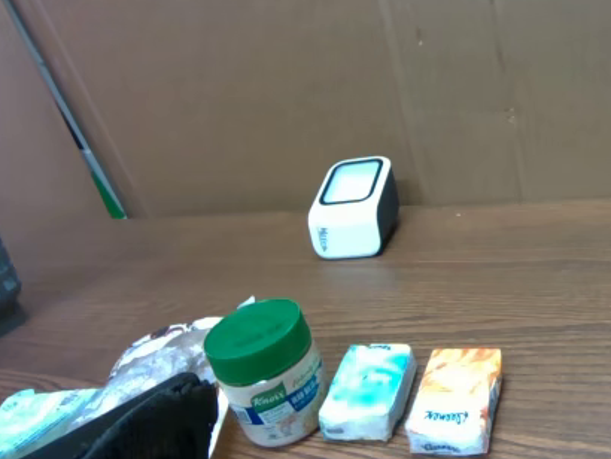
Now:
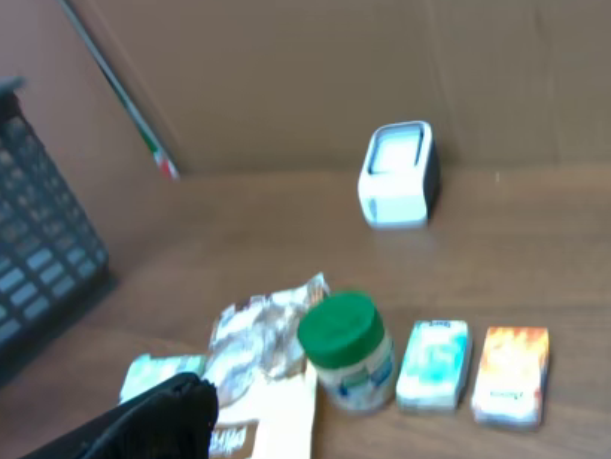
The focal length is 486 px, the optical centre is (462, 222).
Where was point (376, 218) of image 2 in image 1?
[326, 251]
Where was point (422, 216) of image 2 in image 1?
[375, 249]
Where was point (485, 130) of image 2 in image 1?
[447, 167]
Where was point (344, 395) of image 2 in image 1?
[256, 424]
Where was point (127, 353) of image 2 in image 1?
[9, 389]
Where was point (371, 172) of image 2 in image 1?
[323, 202]
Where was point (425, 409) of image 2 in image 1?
[352, 441]
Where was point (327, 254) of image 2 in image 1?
[266, 283]
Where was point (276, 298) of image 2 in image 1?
[198, 324]
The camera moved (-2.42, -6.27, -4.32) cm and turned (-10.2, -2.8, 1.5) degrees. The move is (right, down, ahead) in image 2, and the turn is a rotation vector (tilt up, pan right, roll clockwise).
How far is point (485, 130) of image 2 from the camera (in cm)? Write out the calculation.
Same point in image 1: (447, 167)
Lens distortion: small
With the camera's turn undone = (447, 167) rotated by (10.2, 2.8, -1.5) degrees = (468, 77)
Parallax in y = 77 - 130 = -53 px
Pixels from centre = 77 - 222 = -145 px
Depth = (focal length * move down - pixels from centre * move ahead) / parallax = (486 * (-6.27) - (-145) * (-4.32)) / (-53) = (-3047.22 - 626.4) / (-53) = -3673.62 / (-53) = 69.3 cm
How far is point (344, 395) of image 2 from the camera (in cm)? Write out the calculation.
Same point in image 1: (256, 424)
Lens distortion: small
With the camera's turn undone = (256, 424) rotated by (10.2, 2.8, -1.5) degrees = (298, 330)
Parallax in y = 330 - 395 = -65 px
Pixels from centre = 330 - 222 = 108 px
Depth = (focal length * move down - pixels from centre * move ahead) / parallax = (486 * (-6.27) - 108 * (-4.32)) / (-65) = (-3047.22 - (-466.56)) / (-65) = -2580.66 / (-65) = 39.7 cm
